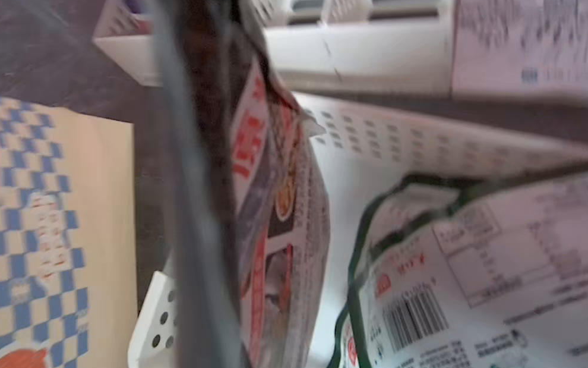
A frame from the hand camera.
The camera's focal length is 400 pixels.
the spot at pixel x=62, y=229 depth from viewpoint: 23.3 cm
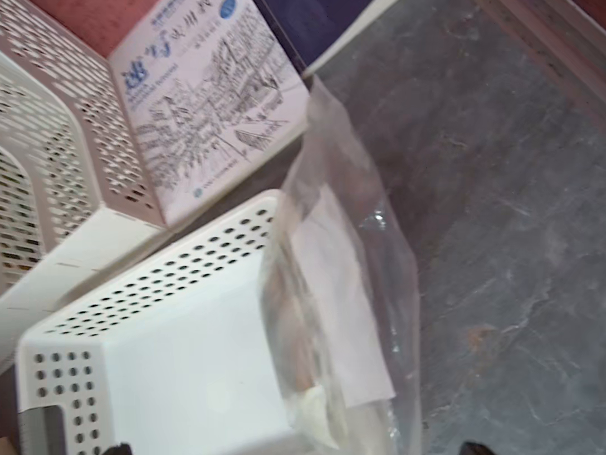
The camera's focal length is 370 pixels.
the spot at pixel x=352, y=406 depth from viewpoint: 18.3 cm
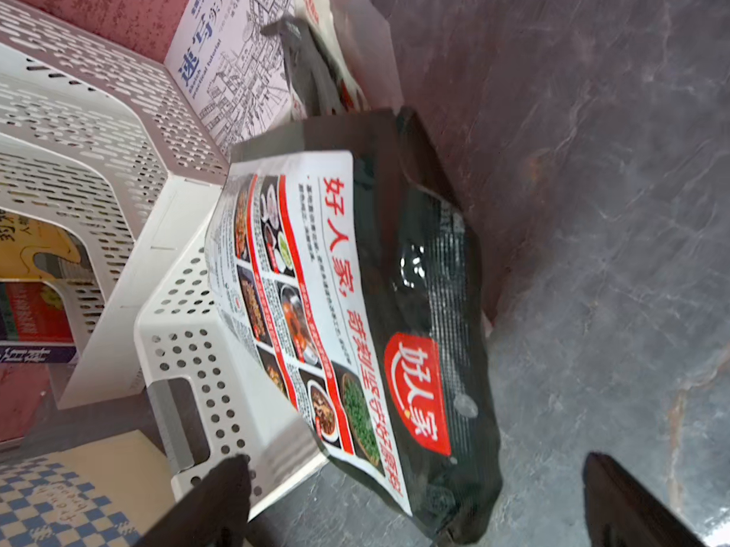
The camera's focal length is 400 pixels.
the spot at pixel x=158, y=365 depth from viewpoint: 40.7 cm
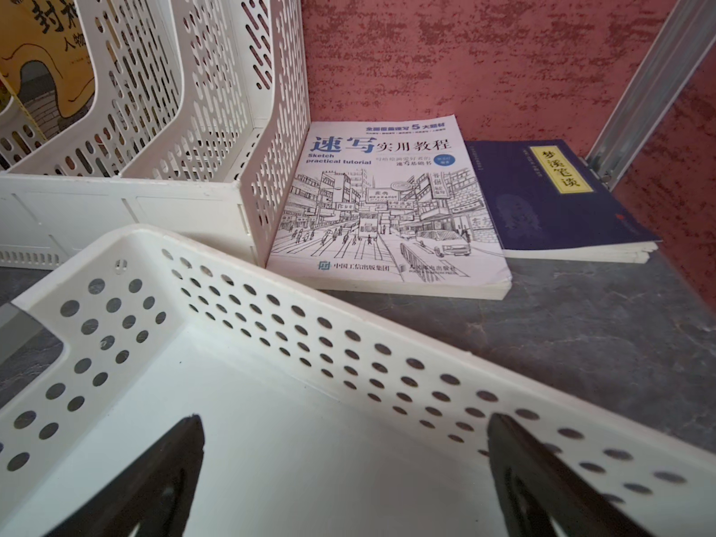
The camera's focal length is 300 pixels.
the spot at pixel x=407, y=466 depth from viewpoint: 16.8 cm
